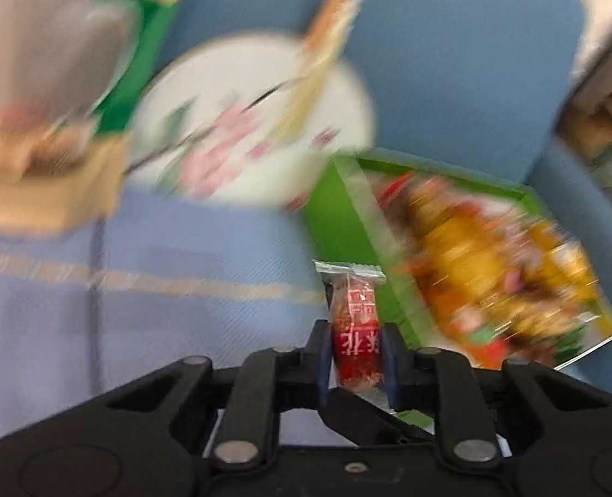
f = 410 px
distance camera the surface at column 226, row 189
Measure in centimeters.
approx. 30.5 cm

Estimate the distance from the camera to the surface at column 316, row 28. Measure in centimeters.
approx. 23.9 cm

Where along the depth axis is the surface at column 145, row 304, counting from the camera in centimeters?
approx. 21.4 cm

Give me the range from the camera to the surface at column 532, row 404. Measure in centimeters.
approx. 6.7 cm

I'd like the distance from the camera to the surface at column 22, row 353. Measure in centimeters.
approx. 15.8 cm

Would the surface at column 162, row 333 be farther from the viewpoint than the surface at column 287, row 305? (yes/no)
no

